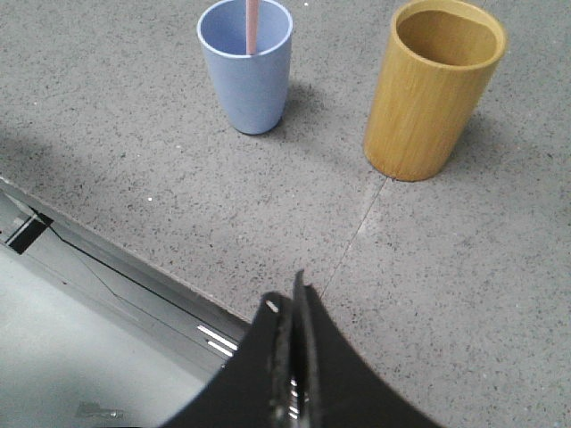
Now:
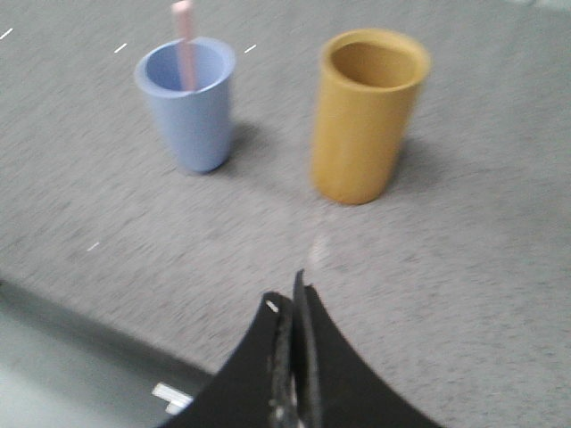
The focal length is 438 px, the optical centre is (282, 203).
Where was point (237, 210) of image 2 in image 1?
[290, 177]
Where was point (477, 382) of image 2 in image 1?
[525, 372]
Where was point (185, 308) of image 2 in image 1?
[235, 270]
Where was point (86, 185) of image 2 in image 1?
[140, 138]
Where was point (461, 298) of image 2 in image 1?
[515, 287]
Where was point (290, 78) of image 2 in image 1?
[349, 39]
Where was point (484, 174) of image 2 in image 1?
[550, 159]
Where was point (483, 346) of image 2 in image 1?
[533, 337]
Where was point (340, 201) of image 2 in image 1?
[394, 177]
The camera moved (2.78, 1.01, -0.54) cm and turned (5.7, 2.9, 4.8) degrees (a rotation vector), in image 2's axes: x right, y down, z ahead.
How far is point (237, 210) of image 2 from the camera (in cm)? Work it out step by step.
In image 1: (290, 177)
Lens distortion: small
Corrected for the turn = (290, 177) rotated by (-5.7, -2.9, -4.8) degrees = (267, 221)
Disparity in x = 267 - 237 = 30 px
Pixels from centre = 267 - 282 = -15 px
Depth = (focal length × move right - pixels from centre × move ahead) / disparity = (438 × 2.78 - (-15) × (-0.54)) / 30 = (1217.64 - 8.1) / 30 = 1209.54 / 30 = 40.3 cm
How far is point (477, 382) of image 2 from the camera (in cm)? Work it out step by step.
In image 1: (525, 372)
Lens distortion: small
Corrected for the turn = (525, 372) rotated by (-5.7, -2.9, -4.8) degrees = (521, 398)
Disparity in x = 521 - 477 = 44 px
Pixels from centre = 521 - 282 = 239 px
Depth = (focal length × move right - pixels from centre × move ahead) / disparity = (438 × 2.78 - 239 × (-0.54)) / 44 = (1217.64 - (-129.06)) / 44 = 1346.7 / 44 = 30.6 cm
